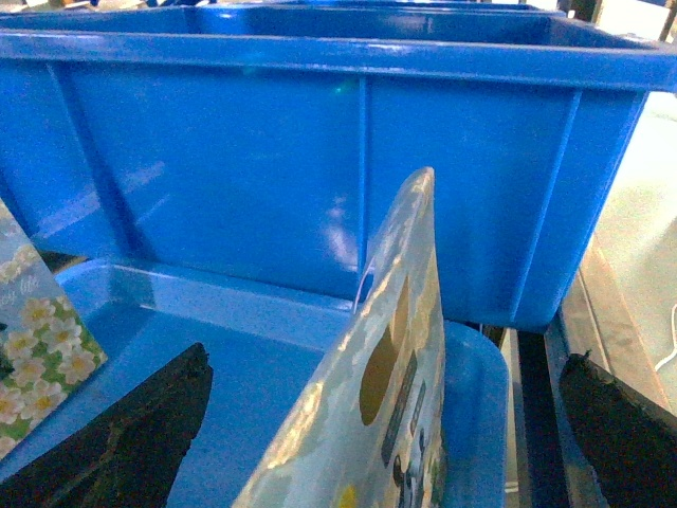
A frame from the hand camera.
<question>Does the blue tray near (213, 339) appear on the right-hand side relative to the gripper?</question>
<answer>no</answer>
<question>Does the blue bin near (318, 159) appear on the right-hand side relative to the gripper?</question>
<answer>no</answer>
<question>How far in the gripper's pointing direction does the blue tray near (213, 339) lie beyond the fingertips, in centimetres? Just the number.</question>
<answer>15.2</answer>
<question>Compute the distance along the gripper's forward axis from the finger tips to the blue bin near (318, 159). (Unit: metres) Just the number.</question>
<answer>0.160</answer>
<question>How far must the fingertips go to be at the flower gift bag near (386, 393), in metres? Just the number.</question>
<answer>0.010</answer>
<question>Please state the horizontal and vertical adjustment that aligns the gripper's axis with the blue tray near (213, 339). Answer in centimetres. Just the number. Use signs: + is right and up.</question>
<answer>[-10.6, -12.3]</answer>
